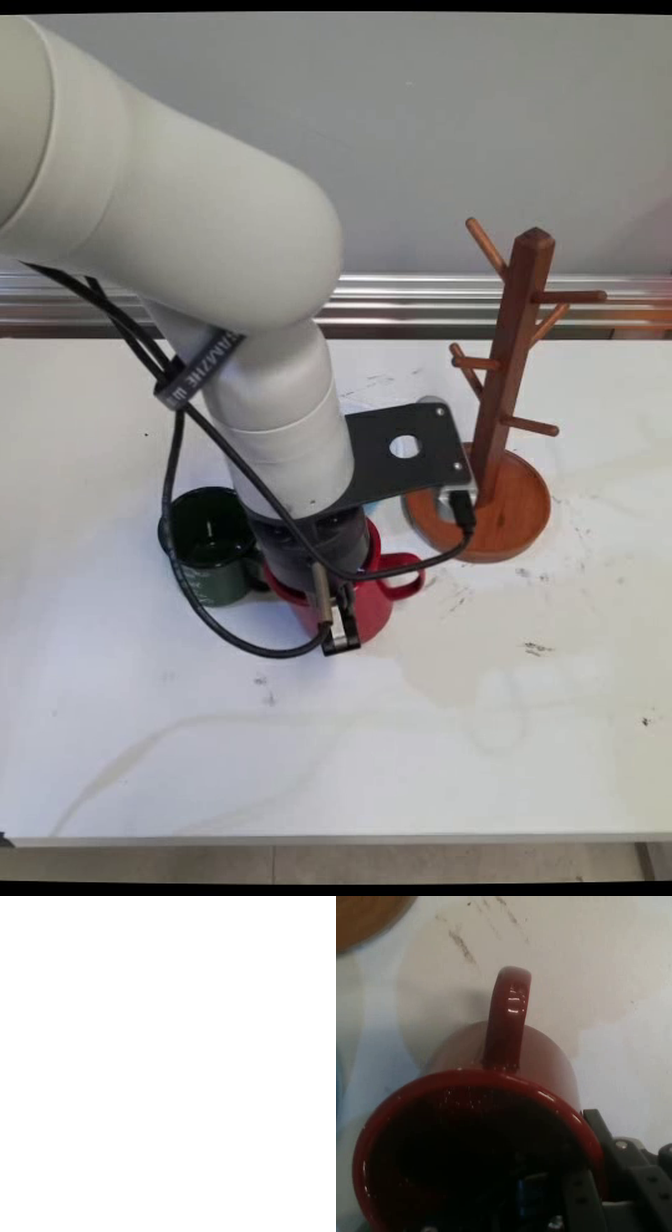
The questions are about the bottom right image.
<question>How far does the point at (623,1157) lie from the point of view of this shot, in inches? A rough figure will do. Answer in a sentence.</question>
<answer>In camera coordinates, the point at (623,1157) has a depth of 5in.</answer>
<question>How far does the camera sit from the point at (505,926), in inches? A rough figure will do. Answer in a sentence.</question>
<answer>In this image, the depth of the point at (505,926) is roughly 10in.</answer>
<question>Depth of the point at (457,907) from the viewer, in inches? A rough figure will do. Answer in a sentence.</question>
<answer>Seen from the camera, the point at (457,907) lies at a depth of 10in.</answer>
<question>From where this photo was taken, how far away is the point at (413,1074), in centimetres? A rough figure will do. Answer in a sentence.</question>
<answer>The point at (413,1074) is at a depth of 26cm.</answer>
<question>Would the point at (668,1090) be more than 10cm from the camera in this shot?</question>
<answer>Yes.</answer>
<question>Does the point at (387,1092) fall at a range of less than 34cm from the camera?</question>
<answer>Yes.</answer>
